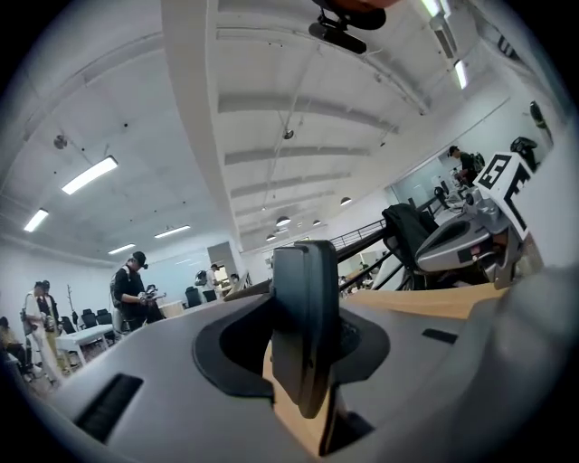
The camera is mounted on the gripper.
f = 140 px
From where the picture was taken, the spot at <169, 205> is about 347 cm away.
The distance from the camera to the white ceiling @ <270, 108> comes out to 197 cm.
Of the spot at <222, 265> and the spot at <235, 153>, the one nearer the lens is the spot at <235, 153>.
